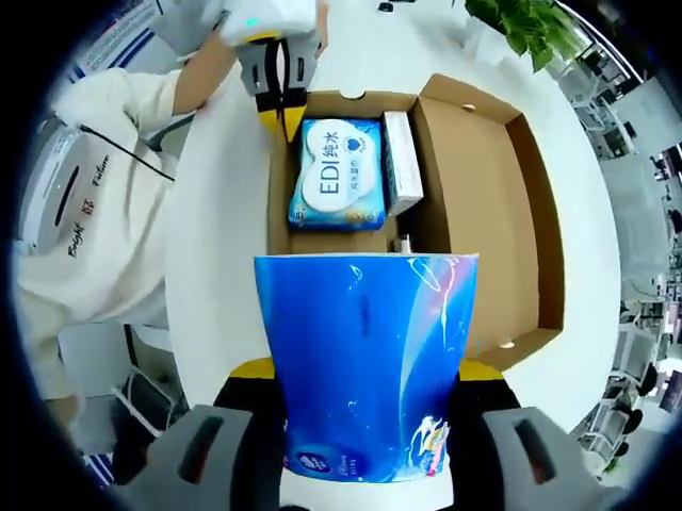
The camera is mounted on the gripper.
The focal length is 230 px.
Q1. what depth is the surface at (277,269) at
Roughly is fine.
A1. I'd estimate 3 inches.

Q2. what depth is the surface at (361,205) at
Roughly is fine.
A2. I'd estimate 9 inches.

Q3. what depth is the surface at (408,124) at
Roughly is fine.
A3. I'd estimate 9 inches.

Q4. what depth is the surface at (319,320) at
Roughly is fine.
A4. I'd estimate 3 inches.

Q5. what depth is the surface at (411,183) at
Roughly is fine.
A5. I'd estimate 8 inches.

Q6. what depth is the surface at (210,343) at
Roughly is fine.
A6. I'd estimate 9 inches.

